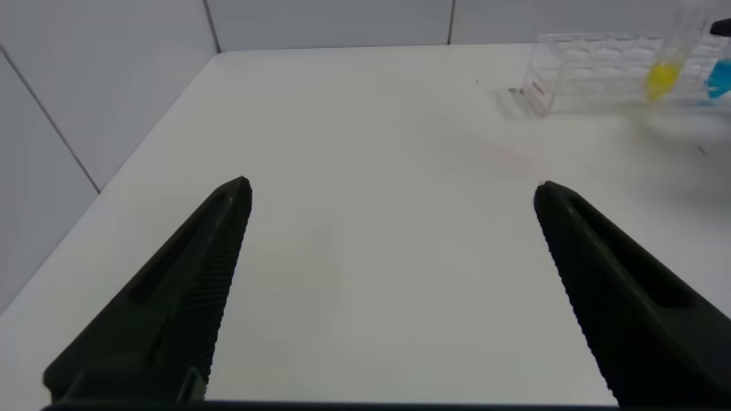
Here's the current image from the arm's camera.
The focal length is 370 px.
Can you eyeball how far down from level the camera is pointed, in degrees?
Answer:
Around 44°.
